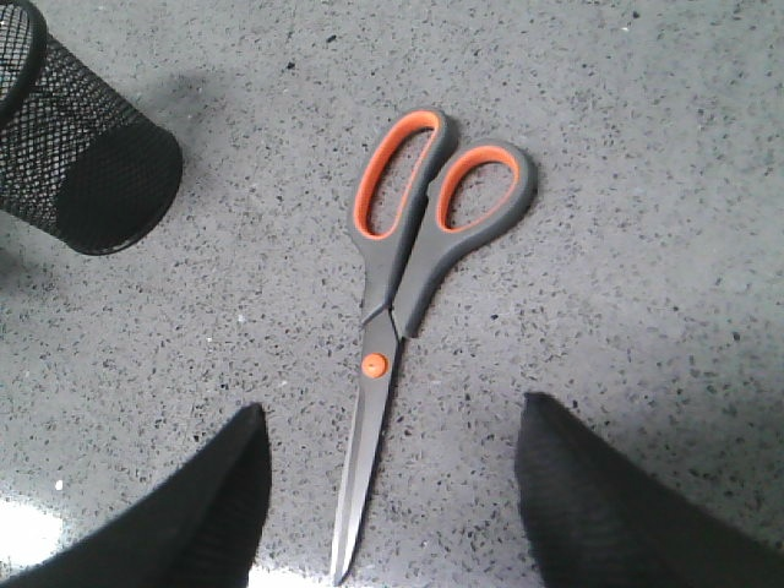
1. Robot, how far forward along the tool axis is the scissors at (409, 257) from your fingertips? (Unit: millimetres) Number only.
141
